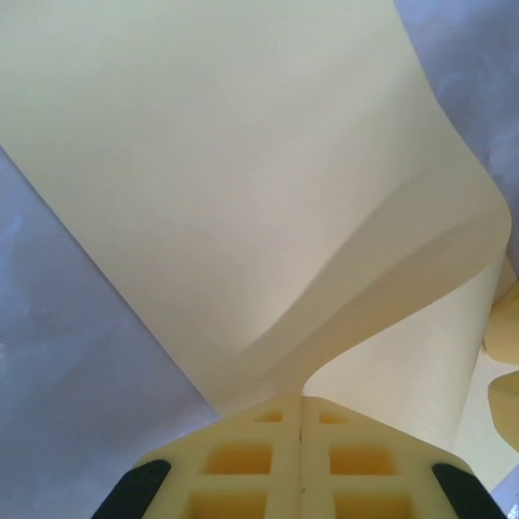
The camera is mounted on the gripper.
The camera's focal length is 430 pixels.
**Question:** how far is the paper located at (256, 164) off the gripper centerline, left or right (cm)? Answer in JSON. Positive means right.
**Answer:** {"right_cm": -1.1}

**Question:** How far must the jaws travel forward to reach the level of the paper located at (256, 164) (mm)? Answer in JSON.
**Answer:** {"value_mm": 31}

